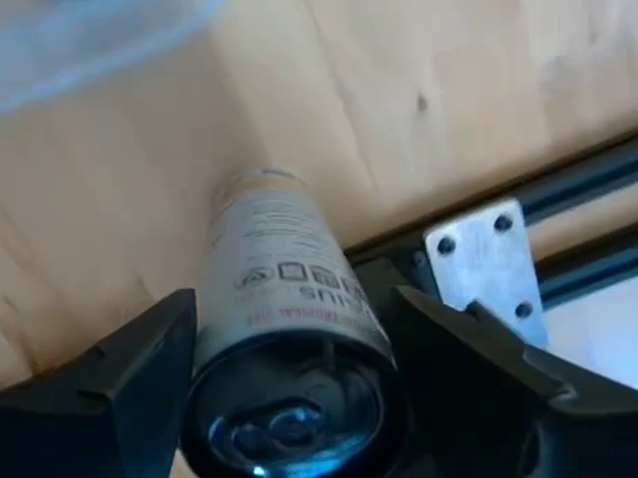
Query: Teleop check — nudging the hand 6.2 centimeters forward, would it still be short of the black frame rail located at (630, 254)?
Result: yes
Query: left or right of the jaws: the black frame rail located at (630, 254)
Result: right
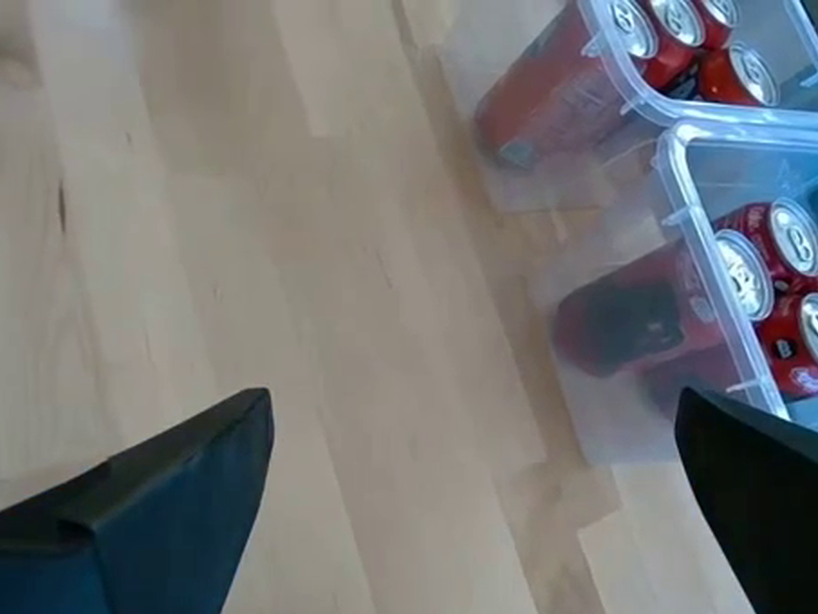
Query: Teleop check — nudging the hand 15 centimeters forward, would it still be short of the red cans located at (784, 344)?
Result: yes
Query: left or right of the jaws: the red cans located at (784, 344)
Result: right
